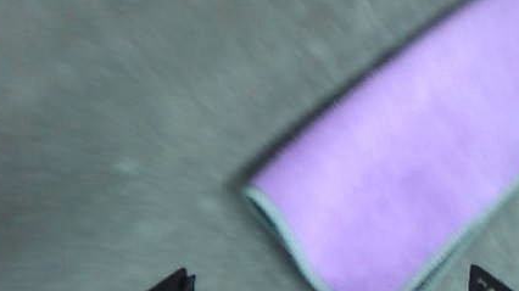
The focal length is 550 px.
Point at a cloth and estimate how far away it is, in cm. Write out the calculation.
Pixel: (372, 197)
Edges: (375, 72), (492, 210)
Size in pixels = √((492 - 375)² + (210 - 72)²) = 181 px
Actual size ≈ 11.4 cm
Depth = focal length × actual size / size in pixels = 550 × 11.4 / 181 = 34.6 cm
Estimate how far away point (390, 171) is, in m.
0.322
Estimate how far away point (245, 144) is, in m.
0.310
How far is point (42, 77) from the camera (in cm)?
27.8
